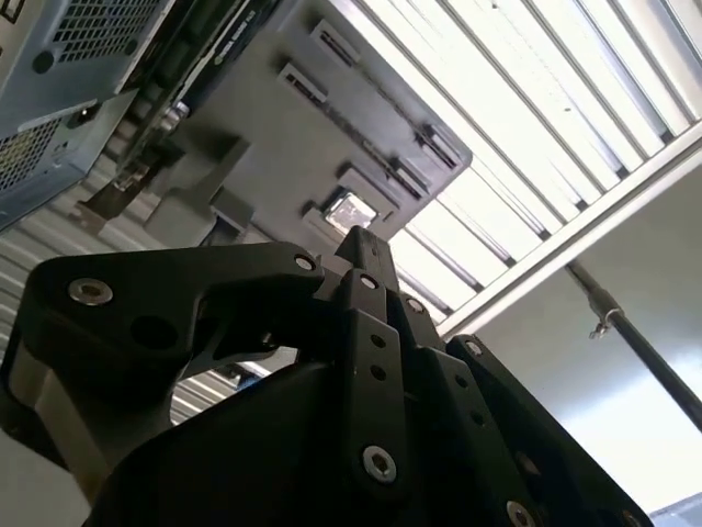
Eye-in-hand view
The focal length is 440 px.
How far back from the lens is point <544, 52>? Reply in plain English.
Answer:
Along the camera's viewing axis, point <544, 52> is 12.5 inches out.
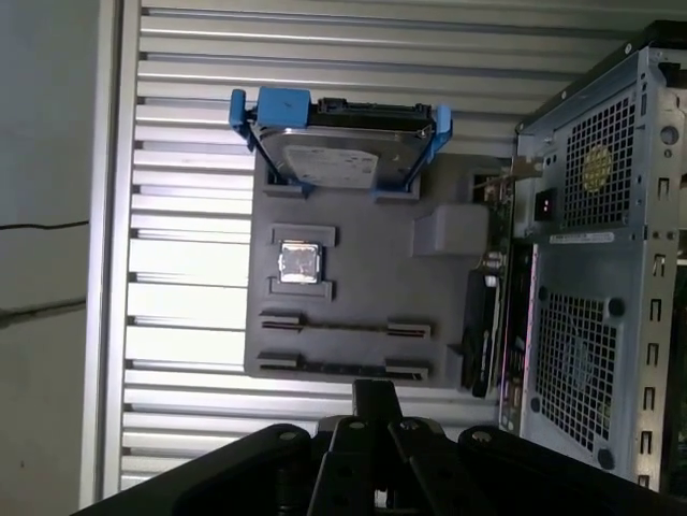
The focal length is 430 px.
How far back from the lens is point <558, 74>? Reply in plain English.
Answer:
Along the camera's viewing axis, point <558, 74> is 14.8 inches out.
